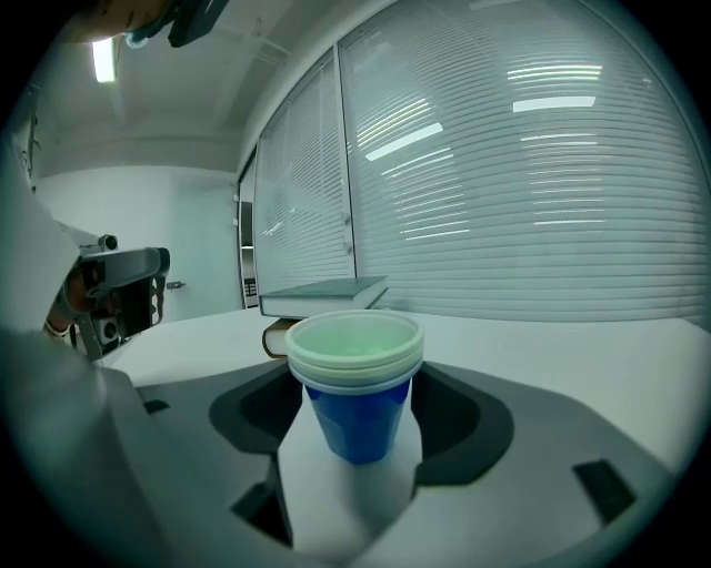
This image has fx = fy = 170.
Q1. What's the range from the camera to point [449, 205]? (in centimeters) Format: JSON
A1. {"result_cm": 35.3}

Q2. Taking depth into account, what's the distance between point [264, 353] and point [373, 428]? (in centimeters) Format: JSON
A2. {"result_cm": 24.3}

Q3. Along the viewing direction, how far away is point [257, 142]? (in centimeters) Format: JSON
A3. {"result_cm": 115.9}

